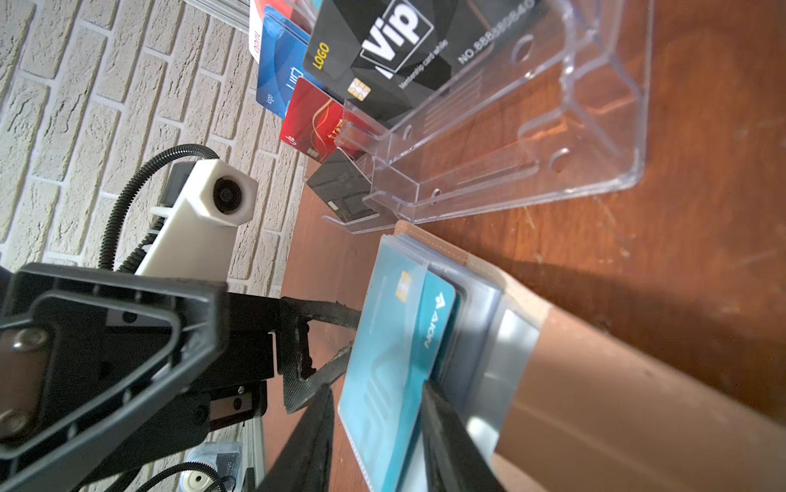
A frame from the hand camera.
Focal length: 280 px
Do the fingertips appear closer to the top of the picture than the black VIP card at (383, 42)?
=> no
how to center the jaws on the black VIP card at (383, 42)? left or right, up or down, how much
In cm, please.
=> 0.4cm right, 10.3cm up
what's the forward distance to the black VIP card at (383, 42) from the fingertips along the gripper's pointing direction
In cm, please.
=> 6.1cm
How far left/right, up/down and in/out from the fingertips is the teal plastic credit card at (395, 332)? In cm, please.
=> 0.9cm right, 0.2cm up, 2.6cm forward
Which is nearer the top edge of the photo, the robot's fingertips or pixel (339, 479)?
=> the robot's fingertips
